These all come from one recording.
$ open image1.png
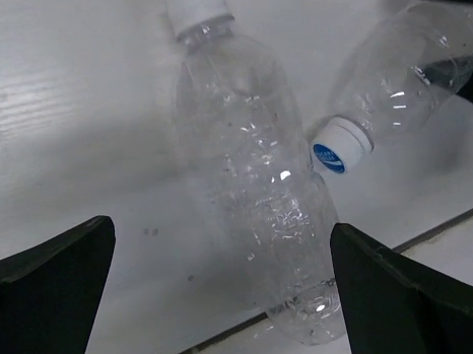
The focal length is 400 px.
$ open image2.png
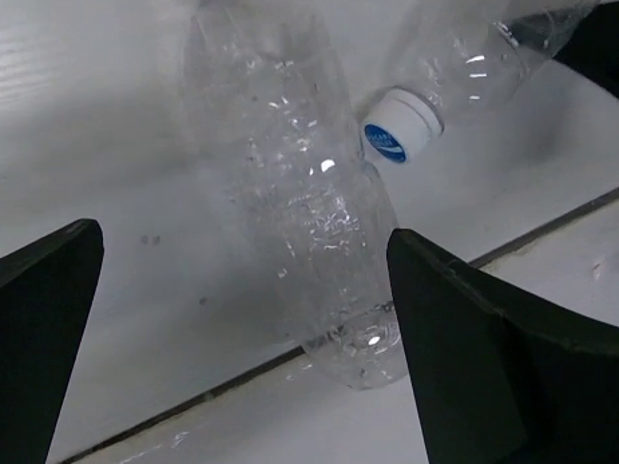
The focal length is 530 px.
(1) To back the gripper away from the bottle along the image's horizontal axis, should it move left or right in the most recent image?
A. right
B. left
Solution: B
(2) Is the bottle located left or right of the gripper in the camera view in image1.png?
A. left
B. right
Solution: B
